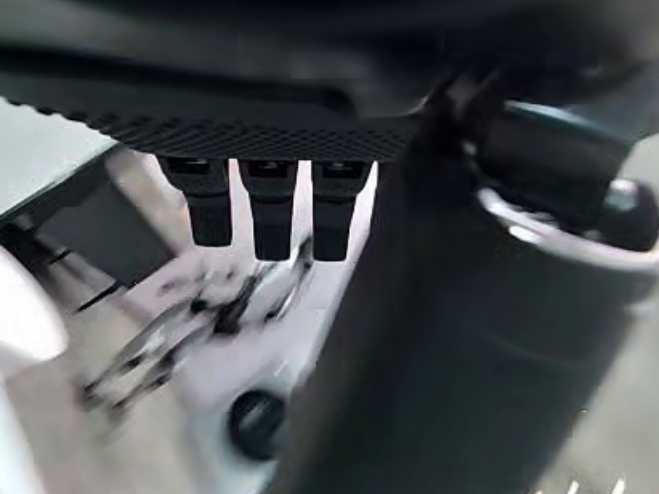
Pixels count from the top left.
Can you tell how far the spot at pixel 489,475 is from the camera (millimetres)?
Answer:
Maybe 77 mm.
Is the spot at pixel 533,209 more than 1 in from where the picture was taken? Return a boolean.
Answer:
True
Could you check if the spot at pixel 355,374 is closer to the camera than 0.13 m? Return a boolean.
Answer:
True
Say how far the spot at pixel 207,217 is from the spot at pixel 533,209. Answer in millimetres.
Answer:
I get 108 mm.
